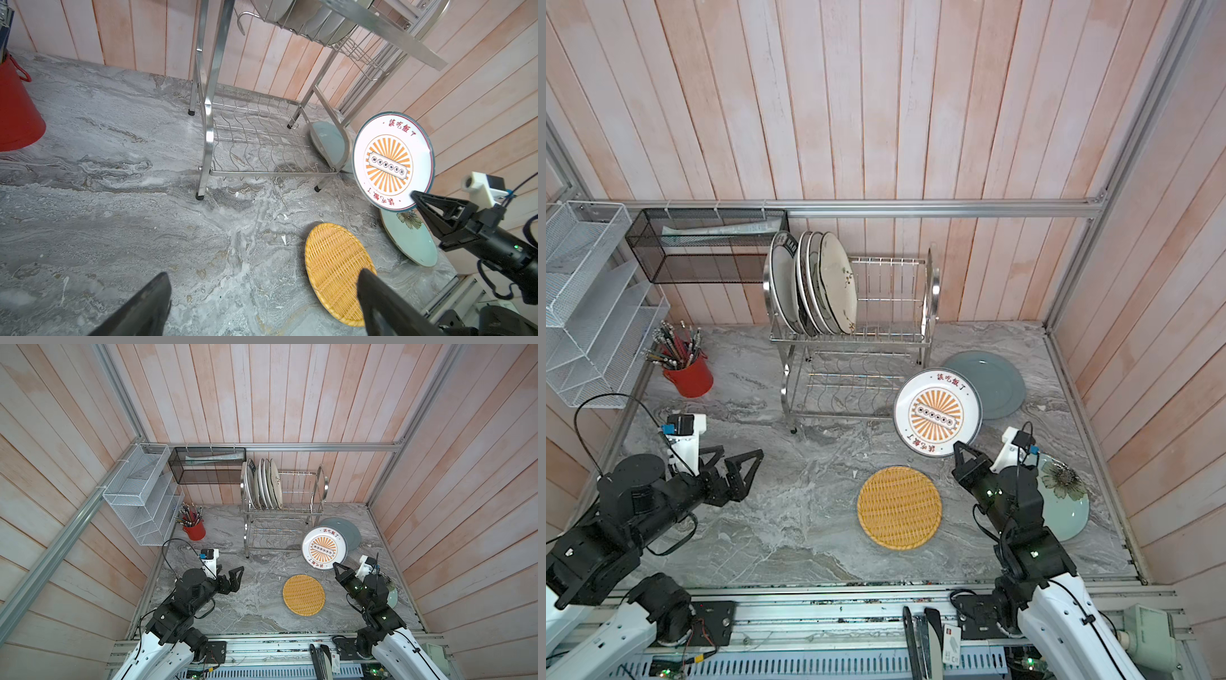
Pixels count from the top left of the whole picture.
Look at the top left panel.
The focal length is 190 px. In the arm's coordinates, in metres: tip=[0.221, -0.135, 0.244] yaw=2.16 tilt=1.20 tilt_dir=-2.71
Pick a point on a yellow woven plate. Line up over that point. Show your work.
Yellow woven plate: pixel (335, 268)
Where the gripper would land: (197, 322)
Gap right in the picture ≈ 0.259 m
Gap up in the picture ≈ 0.089 m
Picture right, in the arm's axes = (cos(yaw), sin(yaw)) = (cos(2.16), sin(2.16)) = (-0.556, 0.831)
Picture up, in the arm's axes = (-sin(yaw), cos(yaw)) = (-0.831, -0.556)
Move = gap right · picture right + gap up · picture up = 0.259 · (-0.556, 0.831) + 0.089 · (-0.831, -0.556) = (-0.218, 0.166) m
New position = tip + move = (0.221, -0.135) + (-0.218, 0.166) = (0.003, 0.031) m
Length of the move = √((-0.218)² + 0.166²) = 0.274 m
Already lined up (within 0.02 m)? 0.274 ≥ 0.02, so no
